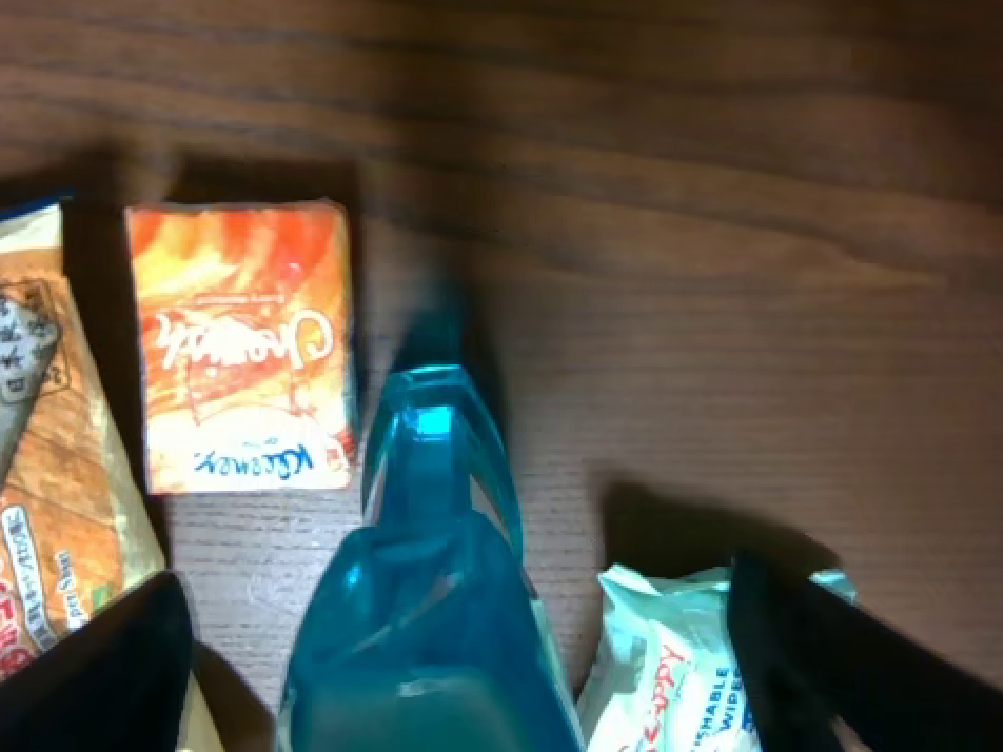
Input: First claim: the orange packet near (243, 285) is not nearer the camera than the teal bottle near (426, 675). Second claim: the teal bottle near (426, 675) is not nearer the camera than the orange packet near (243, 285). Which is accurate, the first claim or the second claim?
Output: the first claim
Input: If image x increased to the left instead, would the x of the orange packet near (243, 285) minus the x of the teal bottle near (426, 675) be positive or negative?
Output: positive
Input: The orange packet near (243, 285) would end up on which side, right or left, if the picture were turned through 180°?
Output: right
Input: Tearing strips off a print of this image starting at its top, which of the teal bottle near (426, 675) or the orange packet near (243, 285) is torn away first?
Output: the orange packet
